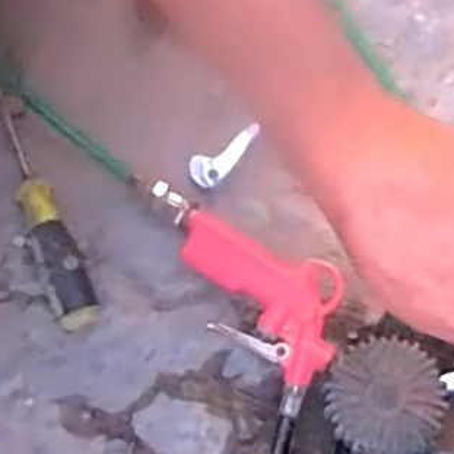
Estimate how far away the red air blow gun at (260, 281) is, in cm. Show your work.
Endpoints: (158, 181), (316, 374)
Physical size ≈ 16.0 cm
Size in the image = √((316 − 158)² + (374 − 181)²) = 249 px
Focal length ≈ 840 px
Depth = focal length × physical size ÷ size in the image = 840 × 16.0 ÷ 249 = 54.0 cm
